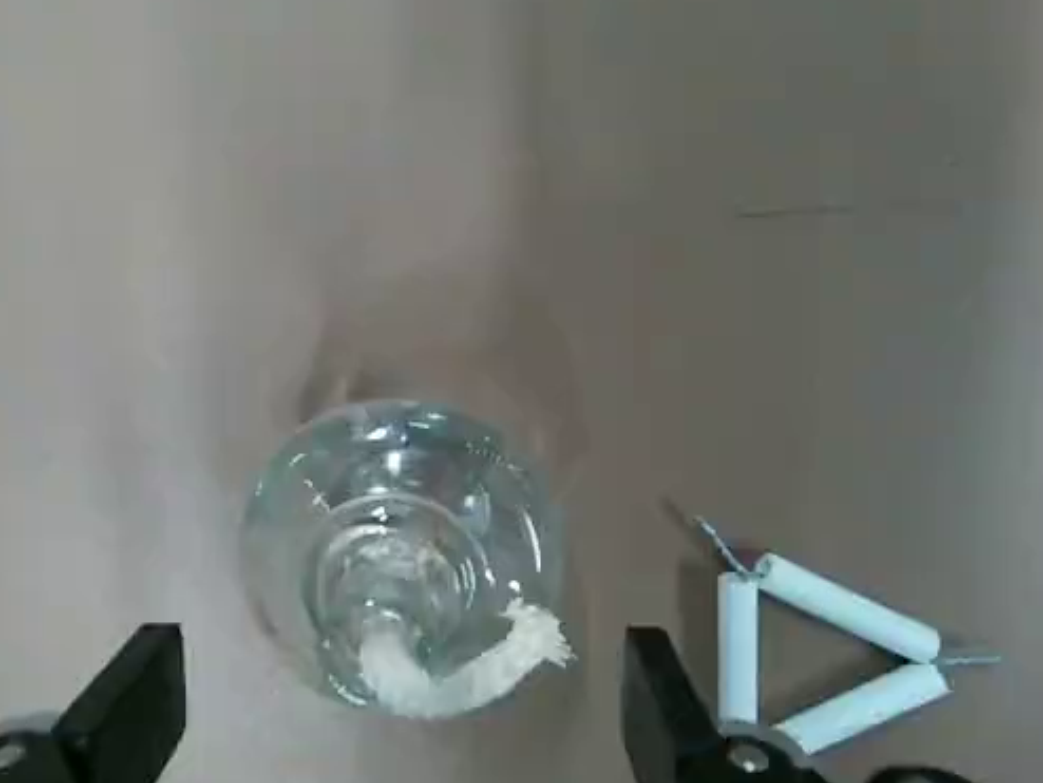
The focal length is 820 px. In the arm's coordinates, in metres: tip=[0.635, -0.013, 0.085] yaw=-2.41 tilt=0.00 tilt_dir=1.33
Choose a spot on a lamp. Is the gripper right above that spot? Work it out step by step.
Lamp: pixel (397, 551)
Going straight down, the gripper lands at: (409, 637)
Gap right in the image ≈ -0.005 m
Gap up in the image ≈ 0.003 m
Image right, in the arm's axes = (cos(yaw), sin(yaw)) = (cos(-2.41), sin(-2.41)) = (-0.744, -0.668)
Image up, in the arm's axes = (-sin(yaw), cos(yaw)) = (0.668, -0.744)
Move = gap right × image right + gap up × image up = -0.005 × (-0.744, -0.668) + 0.003 × (0.668, -0.744) = (0.006, 0.001) m
Target = tip + move = (0.635, -0.013) + (0.006, 0.001) = (0.641, -0.012) m
Distance to move = √(0.006² + 0.001²) = 0.006 m
Lined up (within 0.02 m)? 0.006 < 0.02, so yes
